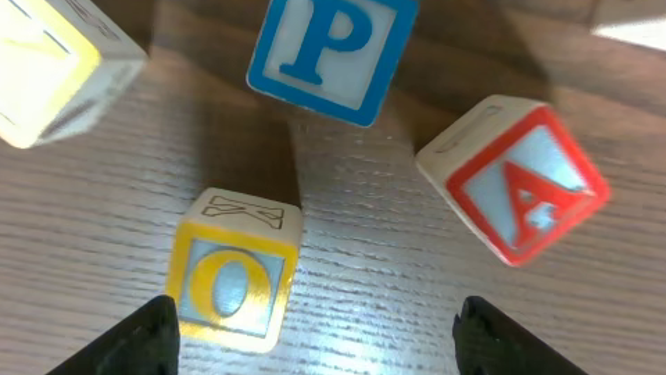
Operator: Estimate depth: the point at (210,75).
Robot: 125 mm.
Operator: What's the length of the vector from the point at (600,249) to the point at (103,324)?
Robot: 159 mm.
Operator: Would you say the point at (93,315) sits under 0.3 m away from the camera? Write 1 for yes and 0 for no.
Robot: 1
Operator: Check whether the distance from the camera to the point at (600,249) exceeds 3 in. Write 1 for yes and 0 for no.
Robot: 1
